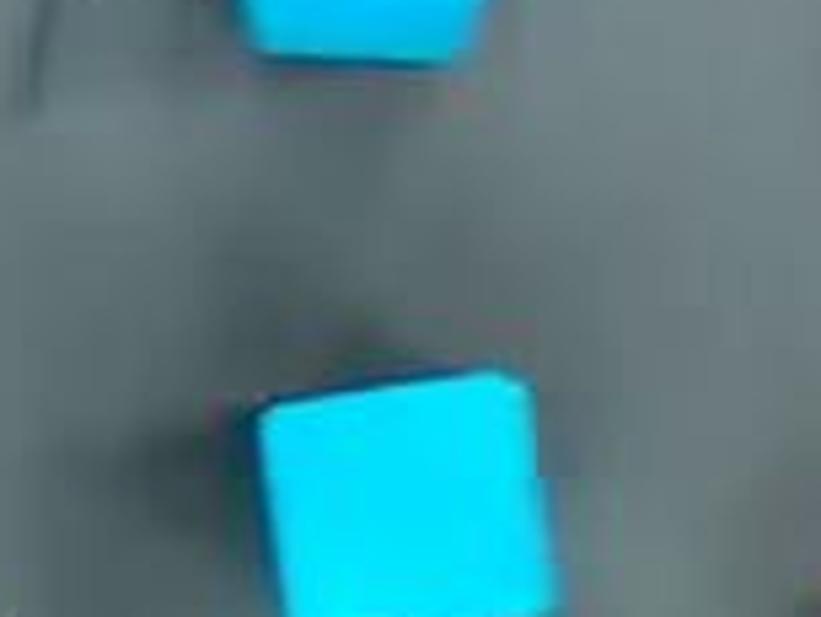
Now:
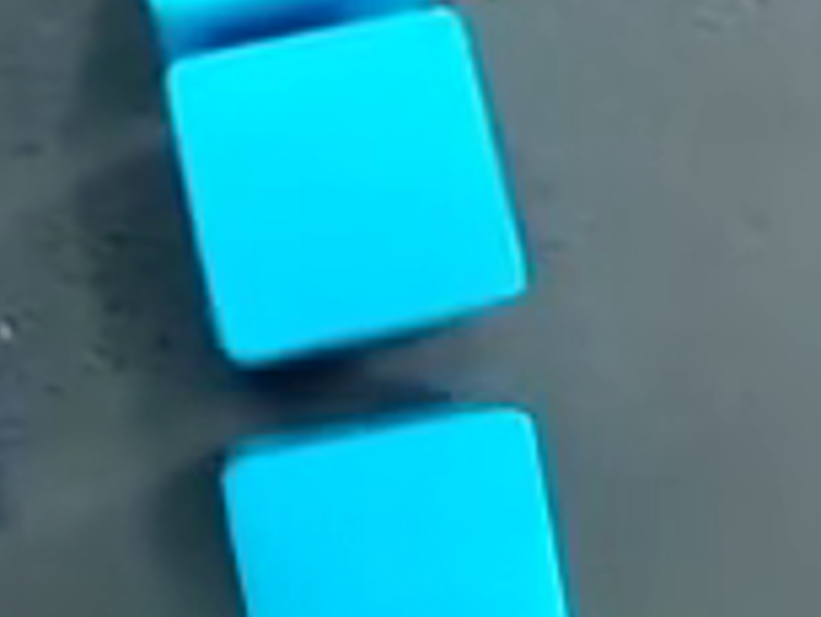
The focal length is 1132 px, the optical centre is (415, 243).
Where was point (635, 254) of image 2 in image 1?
[588, 63]
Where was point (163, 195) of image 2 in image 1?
out of view
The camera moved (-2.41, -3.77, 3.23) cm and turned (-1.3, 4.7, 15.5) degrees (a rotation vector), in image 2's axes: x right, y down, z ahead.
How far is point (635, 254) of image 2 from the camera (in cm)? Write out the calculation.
In image 1: (588, 63)
Lens distortion: small
Without the rotation = (588, 63) rotated by (1.3, -4.7, -15.5) degrees = (438, 11)
Disparity in y = 11 - 254 = -243 px
Pixels from centre = 11 - 243 = -232 px
Depth = (focal length · move down - pixels from centre · move ahead) / disparity = (1132 · (-3.77) - (-232) · 3.23) / (-243) = (-4267.64 - (-749.36)) / (-243) = -3518.28 / (-243) = 14.5 cm
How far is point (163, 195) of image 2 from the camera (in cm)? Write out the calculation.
In image 1: out of view, so can't triangulate
Depth by eye ≈ 13.5 cm
